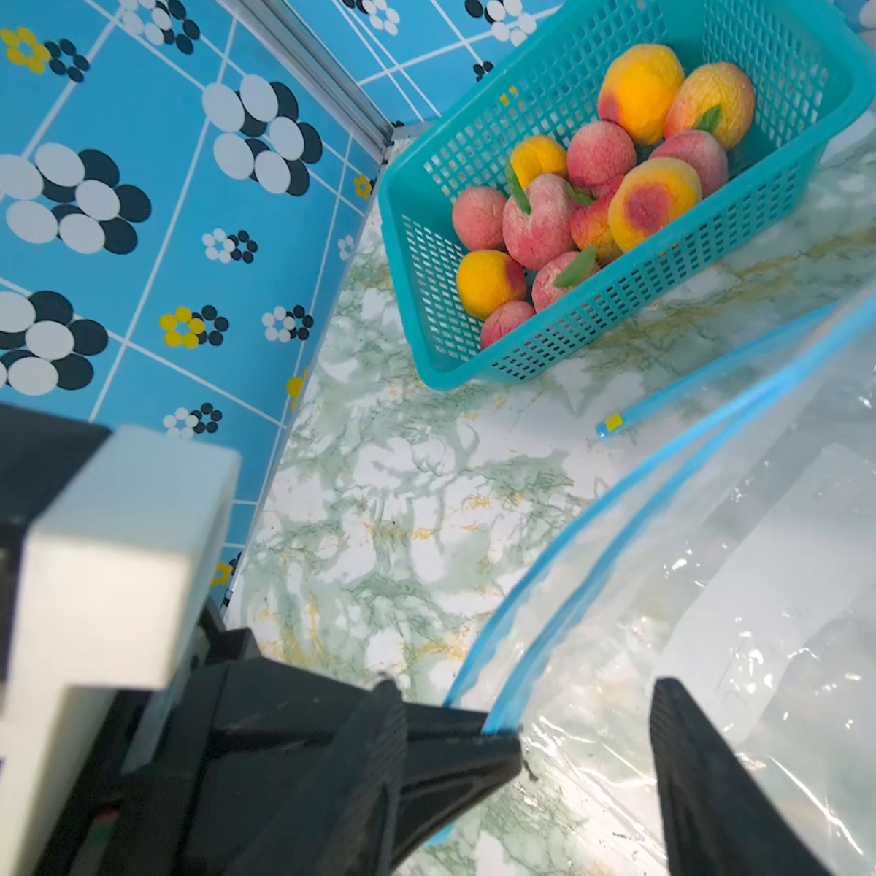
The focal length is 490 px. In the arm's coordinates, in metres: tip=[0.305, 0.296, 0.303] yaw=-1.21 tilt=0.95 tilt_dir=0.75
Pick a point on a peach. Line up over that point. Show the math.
Peach: at (658, 193)
Where the gripper would land: (715, 662)
Error right in the picture: about 0.014 m (measured parallel to the ground, though from here the point appears left of the landing spot)
Error up in the picture: about 0.297 m
Picture right, in the arm's axes = (cos(yaw), sin(yaw)) = (cos(-1.21), sin(-1.21)) = (0.353, -0.936)
Picture up, in the arm's axes = (-sin(yaw), cos(yaw)) = (0.936, 0.353)
Move = error right * picture right + error up * picture up = 0.014 * (0.353, -0.936) + 0.297 * (0.936, 0.353) = (0.283, 0.092) m
Goal = tip + move = (0.305, 0.296) + (0.283, 0.092) = (0.588, 0.388) m
Distance to move = sqrt(0.283^2 + 0.092^2) = 0.298 m
Lined up to begin with (within 0.02 m)? 0.298 >= 0.02, so no
